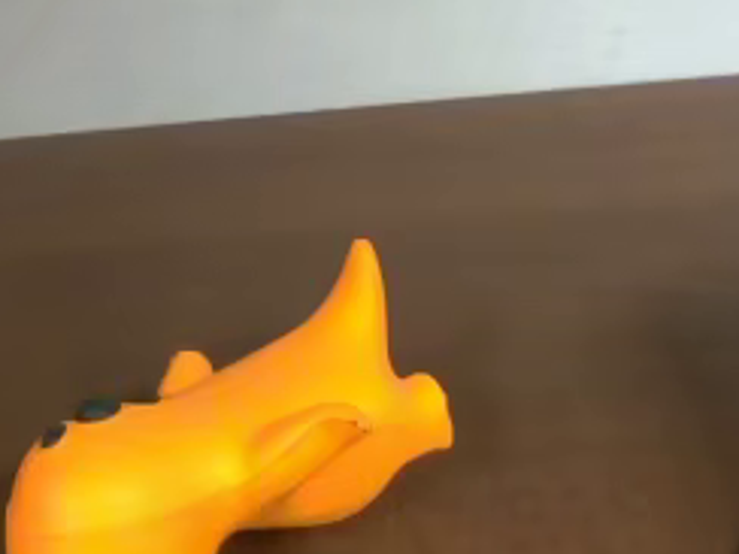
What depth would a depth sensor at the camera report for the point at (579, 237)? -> 0.471m
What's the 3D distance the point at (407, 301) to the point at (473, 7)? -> 0.231m
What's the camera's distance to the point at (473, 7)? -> 0.585m
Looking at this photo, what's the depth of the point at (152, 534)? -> 0.266m
